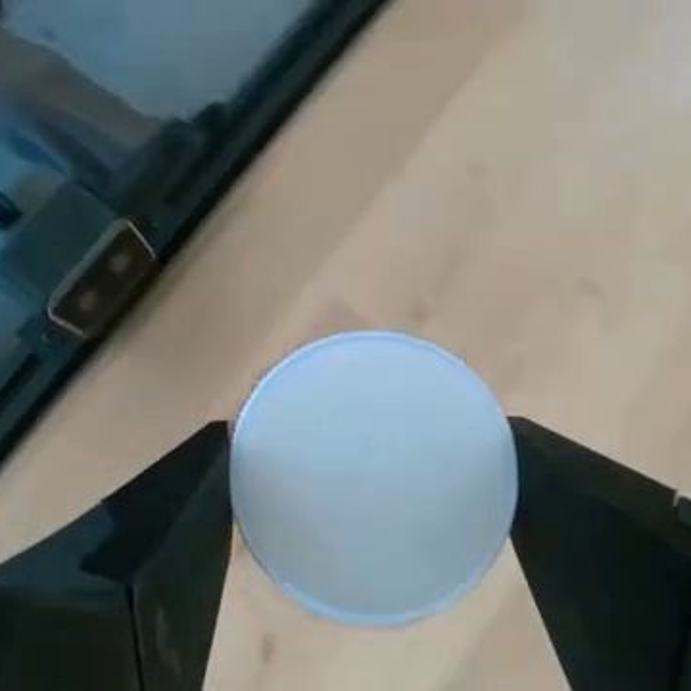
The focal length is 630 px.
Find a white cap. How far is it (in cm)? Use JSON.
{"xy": [375, 453], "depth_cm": 9.4}
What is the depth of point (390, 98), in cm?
27.9
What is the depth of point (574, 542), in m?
0.082
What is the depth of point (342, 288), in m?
0.267
